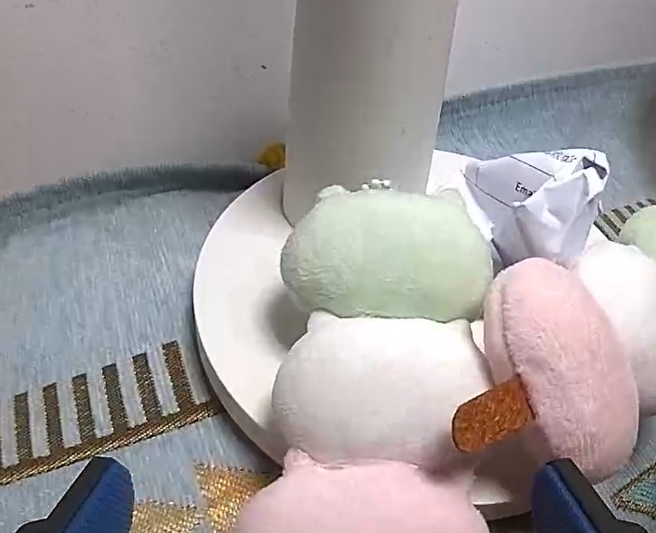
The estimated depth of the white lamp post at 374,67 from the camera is 14.6 centimetres.
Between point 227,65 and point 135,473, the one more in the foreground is point 135,473.
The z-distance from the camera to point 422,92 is 15.7 centimetres.
